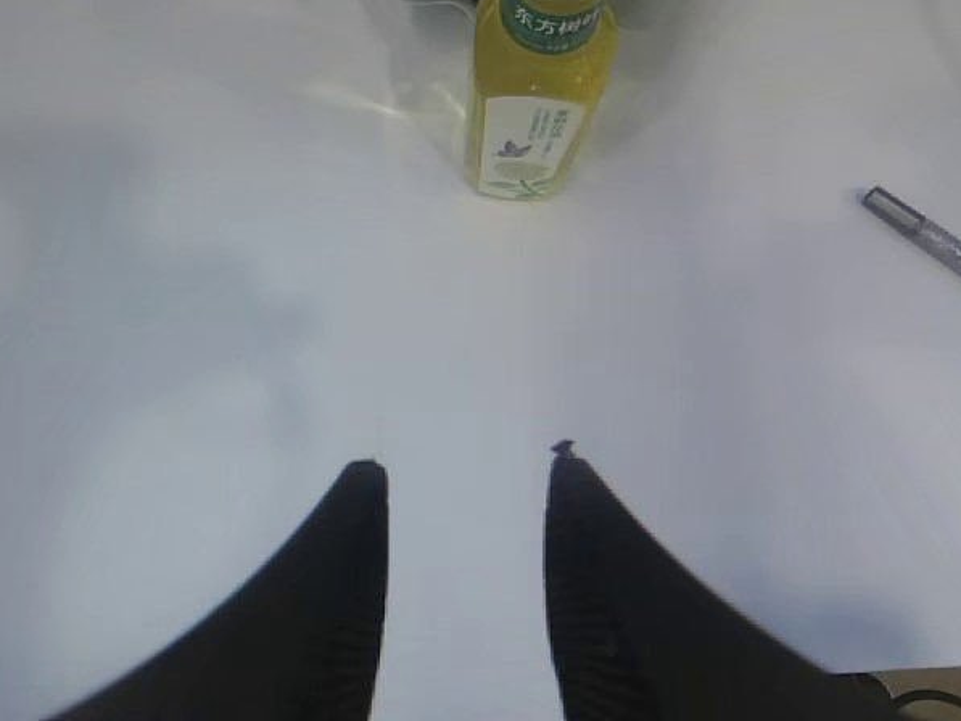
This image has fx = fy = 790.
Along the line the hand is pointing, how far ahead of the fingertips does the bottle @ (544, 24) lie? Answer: 22 centimeters
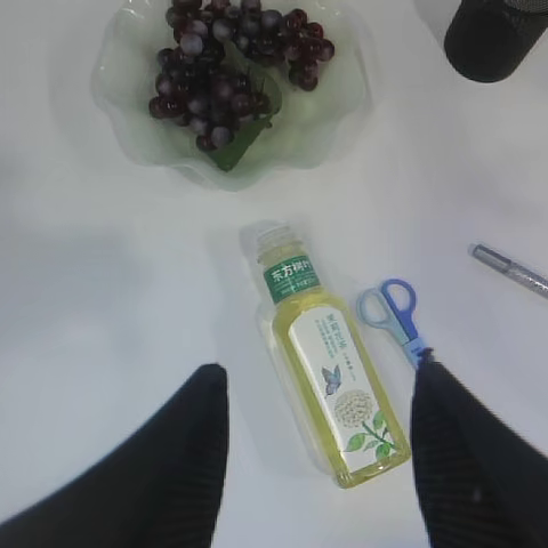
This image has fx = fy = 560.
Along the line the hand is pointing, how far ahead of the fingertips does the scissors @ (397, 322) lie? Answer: 33 centimeters
